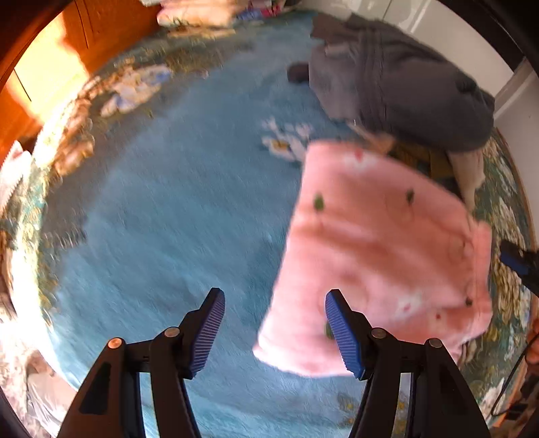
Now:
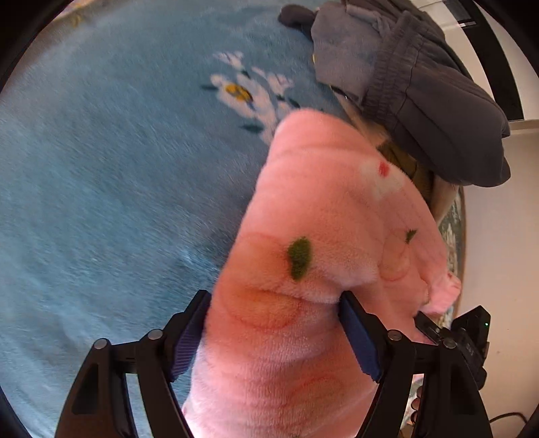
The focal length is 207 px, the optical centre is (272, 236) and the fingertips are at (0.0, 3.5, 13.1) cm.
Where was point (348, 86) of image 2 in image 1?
[347, 114]
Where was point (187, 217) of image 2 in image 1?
[267, 216]
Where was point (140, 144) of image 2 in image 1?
[233, 184]
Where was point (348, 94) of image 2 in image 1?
[352, 120]
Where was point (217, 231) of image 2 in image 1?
[284, 221]
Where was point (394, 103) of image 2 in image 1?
[380, 112]
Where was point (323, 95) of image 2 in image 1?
[337, 128]
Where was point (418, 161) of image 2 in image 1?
[428, 147]
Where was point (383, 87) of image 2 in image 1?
[369, 104]
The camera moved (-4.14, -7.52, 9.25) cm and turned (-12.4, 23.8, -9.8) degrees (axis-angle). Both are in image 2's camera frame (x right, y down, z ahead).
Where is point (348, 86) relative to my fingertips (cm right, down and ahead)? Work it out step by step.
Match in image 1: (347, 114)
Lens distortion: too large to triangulate
Depth ~ 20.1 cm
Right of the camera ~ 9.8 cm
Down from the camera ~ -19.3 cm
Offset = (right, down, depth) - fingertips = (9.8, -19.3, 20.1) - (0.0, 3.5, 13.1) = (9.8, -22.8, 7.0) cm
Between the fingers? no
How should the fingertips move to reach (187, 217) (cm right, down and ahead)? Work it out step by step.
Match in image 1: (267, 216)
Lens distortion: small
Without the rotation = (267, 216) rotated by (12.4, -23.8, 9.8) degrees = (181, 155)
Shift in y = 155 - 217 = -62 px
Pixels from centre = 155 - 236 = -81 px
Depth = (focal length * move down - pixels from centre * move ahead) / shift = (207 * (-7.52) - (-81) * 9.25) / (-62) = (-1556.64 - (-749.25)) / (-62) = -807.39 / (-62) = 13.0 cm
Right of the camera ~ -5.7 cm
Down from the camera ~ -1.3 cm
Offset = (right, down, depth) - fingertips = (-5.7, -1.3, 13.0) - (0.0, 3.5, 13.1) = (-5.7, -4.8, -0.1) cm
Between the fingers? no
